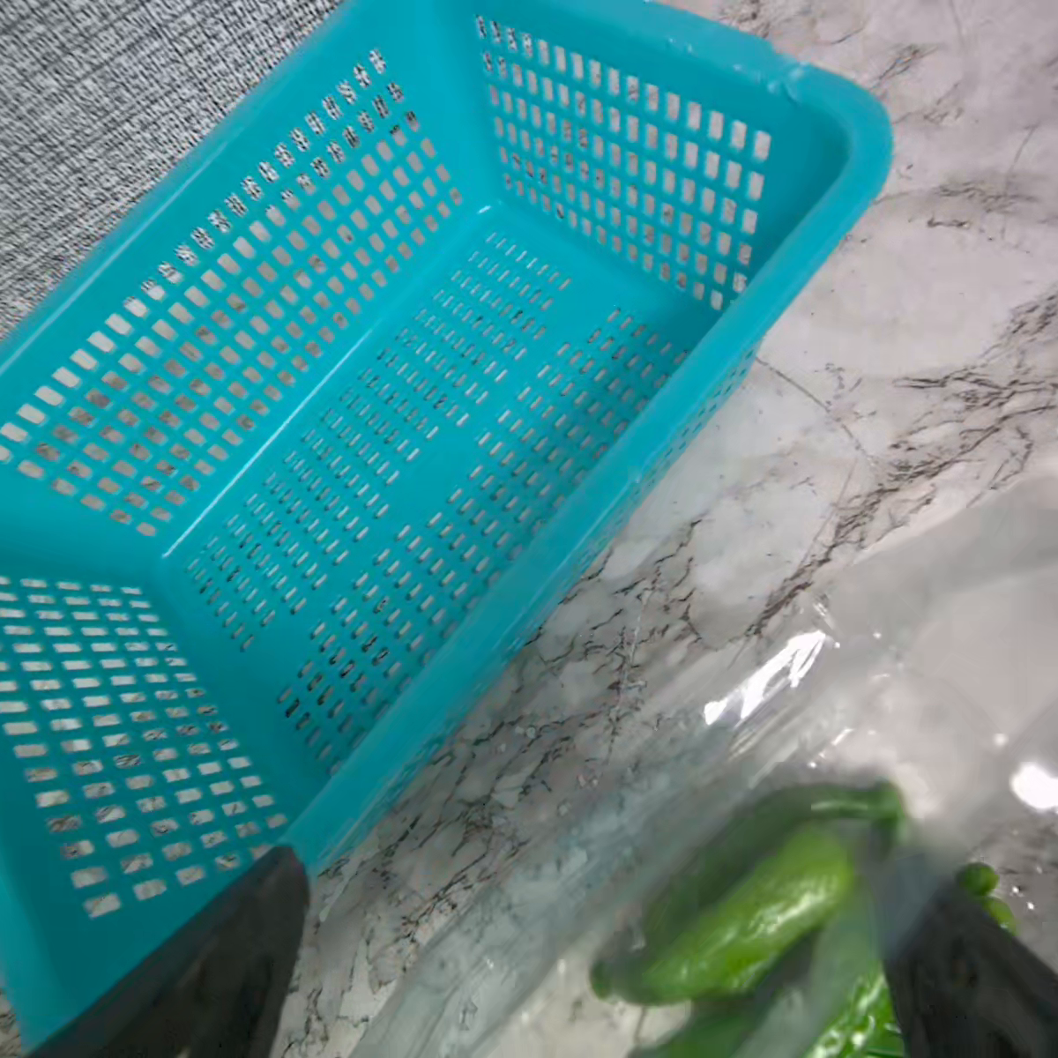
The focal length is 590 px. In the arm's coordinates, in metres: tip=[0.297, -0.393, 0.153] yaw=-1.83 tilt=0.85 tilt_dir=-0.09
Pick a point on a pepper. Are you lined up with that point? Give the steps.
Pepper: at (745, 924)
Going straight down, the gripper lands at: (643, 819)
Offset right in the image ≈ 0.033 m
Offset up in the image ≈ -0.026 m
Image right, in the arm's axes = (cos(yaw), sin(yaw)) = (cos(-1.83), sin(-1.83)) = (-0.256, -0.967)
Image up, in the arm's axes = (-sin(yaw), cos(yaw)) = (0.967, -0.256)
Move = offset right × image right + offset up × image up = 0.033 × (-0.256, -0.967) + (-0.026) × (0.967, -0.256) = (-0.034, -0.025) m
Target = tip + move = (0.297, -0.393) + (-0.034, -0.025) = (0.263, -0.418) m
Length of the move = √((-0.034)² + (-0.025)²) = 0.042 m
Lined up (within 0.02 m)? 0.042 ≥ 0.02, so no
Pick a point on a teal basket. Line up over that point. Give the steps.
Teal basket: at (846, 137)
Going straight down, the gripper lands at: (643, 819)
Offset right in the image ≈ 0.077 m
Offset up in the image ≈ 0.180 m
Image right, in the arm's axes = (cos(yaw), sin(yaw)) = (cos(-1.83), sin(-1.83)) = (-0.256, -0.967)
Image up, in the arm's axes = (-sin(yaw), cos(yaw)) = (0.967, -0.256)
Move = offset right × image right + offset up × image up = 0.077 × (-0.256, -0.967) + 0.180 × (0.967, -0.256) = (0.154, -0.121) m
Target = tip + move = (0.297, -0.393) + (0.154, -0.121) = (0.451, -0.514) m
Length of the move = √(0.154² + (-0.121)²) = 0.196 m
Lined up before moving (within 0.02 m)? 0.196 ≥ 0.02, so no
